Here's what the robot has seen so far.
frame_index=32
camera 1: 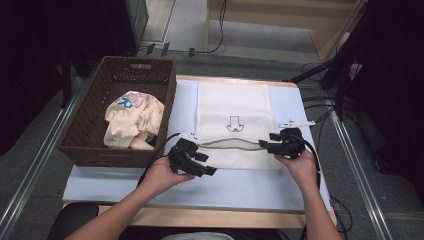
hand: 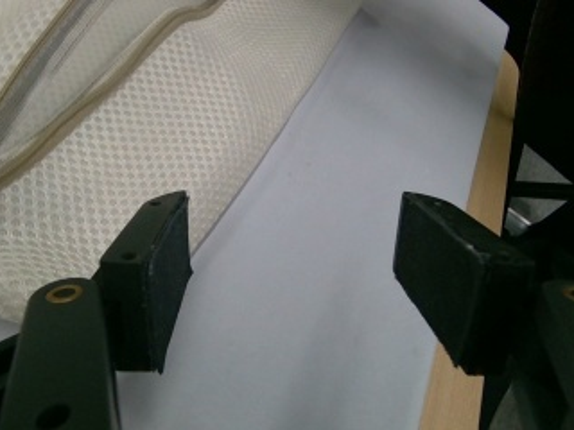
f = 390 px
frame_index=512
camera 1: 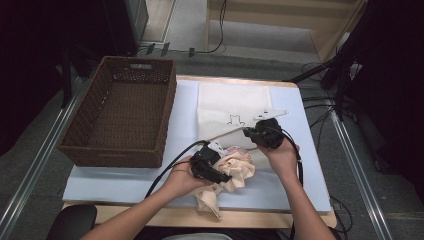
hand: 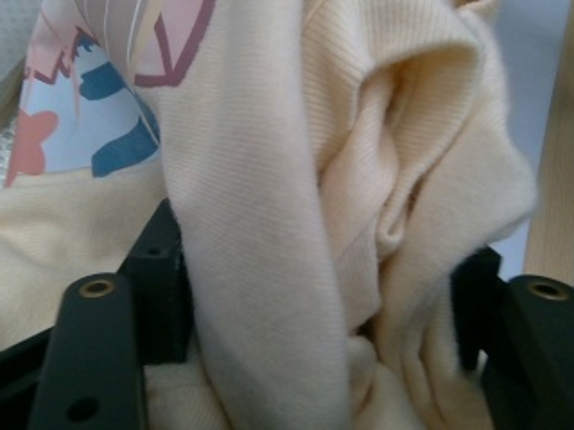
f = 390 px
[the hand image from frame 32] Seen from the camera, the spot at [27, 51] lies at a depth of 12.2 cm.
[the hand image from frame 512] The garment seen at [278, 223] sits 6.3 cm from the camera.
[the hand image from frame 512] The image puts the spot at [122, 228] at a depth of 9.5 cm.
